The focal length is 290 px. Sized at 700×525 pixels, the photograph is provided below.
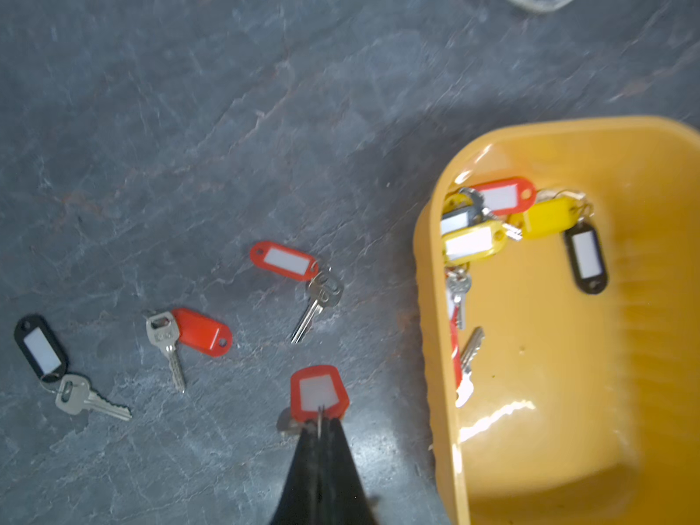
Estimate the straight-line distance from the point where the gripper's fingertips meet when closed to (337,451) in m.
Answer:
0.020

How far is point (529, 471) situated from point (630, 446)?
0.245 ft

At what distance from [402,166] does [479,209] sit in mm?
60

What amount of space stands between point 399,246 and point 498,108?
0.124 m

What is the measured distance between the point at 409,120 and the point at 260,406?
0.222m

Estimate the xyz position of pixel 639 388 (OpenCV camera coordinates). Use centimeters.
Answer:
(19.8, 8.1, 22.4)

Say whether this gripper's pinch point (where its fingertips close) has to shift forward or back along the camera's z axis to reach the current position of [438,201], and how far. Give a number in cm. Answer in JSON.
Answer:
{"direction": "forward", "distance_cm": 5.9}

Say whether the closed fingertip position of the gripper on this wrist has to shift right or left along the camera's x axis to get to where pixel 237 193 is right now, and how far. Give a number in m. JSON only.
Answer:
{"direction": "left", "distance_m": 0.073}

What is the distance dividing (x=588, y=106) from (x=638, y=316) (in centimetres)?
14.7

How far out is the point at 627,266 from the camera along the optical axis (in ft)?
0.745

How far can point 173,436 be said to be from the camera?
0.191 meters

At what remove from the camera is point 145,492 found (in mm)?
187

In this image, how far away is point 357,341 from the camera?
0.210 m

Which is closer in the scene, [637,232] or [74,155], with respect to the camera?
[74,155]

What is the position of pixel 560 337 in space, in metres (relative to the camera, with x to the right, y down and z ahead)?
(0.146, 0.049, 0.223)

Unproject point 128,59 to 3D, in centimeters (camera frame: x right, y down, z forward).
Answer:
(-16.7, -14.3, 20.5)

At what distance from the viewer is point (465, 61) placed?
23.3 centimetres

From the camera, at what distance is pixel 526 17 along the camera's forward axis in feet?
0.790

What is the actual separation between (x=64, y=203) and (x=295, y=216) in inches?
6.64

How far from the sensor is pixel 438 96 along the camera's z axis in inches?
9.02

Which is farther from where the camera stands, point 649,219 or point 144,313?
point 649,219

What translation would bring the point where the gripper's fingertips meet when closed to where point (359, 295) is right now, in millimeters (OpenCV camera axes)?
(16, -29, 118)

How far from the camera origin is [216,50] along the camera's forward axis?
0.698 feet

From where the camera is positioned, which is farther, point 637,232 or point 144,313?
point 637,232

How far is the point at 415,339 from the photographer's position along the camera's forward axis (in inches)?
8.43
